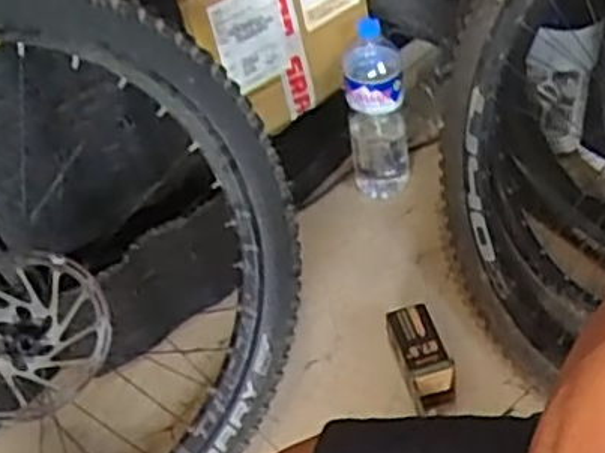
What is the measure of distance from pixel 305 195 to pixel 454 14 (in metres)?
0.377

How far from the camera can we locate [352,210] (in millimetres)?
1430

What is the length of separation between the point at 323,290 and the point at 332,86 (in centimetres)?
32.1

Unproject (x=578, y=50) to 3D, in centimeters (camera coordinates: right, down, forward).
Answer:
(42.0, -26.7, 128.8)

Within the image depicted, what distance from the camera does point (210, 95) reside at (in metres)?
0.954

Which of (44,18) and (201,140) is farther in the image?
(201,140)

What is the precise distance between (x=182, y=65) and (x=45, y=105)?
6.98 inches

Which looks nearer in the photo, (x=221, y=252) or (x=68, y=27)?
(x=68, y=27)

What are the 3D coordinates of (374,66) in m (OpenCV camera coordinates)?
(0.110, -0.235, 1.282)

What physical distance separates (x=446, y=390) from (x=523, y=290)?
18.1cm

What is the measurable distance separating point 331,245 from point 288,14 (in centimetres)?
36.6

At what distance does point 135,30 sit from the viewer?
895 mm

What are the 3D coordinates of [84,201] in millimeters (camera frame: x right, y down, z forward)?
(-273, -30, 1126)

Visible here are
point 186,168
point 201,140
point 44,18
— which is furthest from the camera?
point 186,168

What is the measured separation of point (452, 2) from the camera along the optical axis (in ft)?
4.345

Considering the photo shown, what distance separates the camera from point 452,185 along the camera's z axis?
1223 mm

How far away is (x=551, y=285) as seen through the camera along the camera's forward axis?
1153mm

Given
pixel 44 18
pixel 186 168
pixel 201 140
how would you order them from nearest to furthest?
pixel 44 18 → pixel 201 140 → pixel 186 168

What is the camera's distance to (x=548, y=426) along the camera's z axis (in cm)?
38.2

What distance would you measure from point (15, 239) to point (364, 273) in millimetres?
516

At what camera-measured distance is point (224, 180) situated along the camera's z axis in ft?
3.321

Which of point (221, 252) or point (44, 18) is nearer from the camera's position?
point (44, 18)

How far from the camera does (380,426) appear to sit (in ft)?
1.711
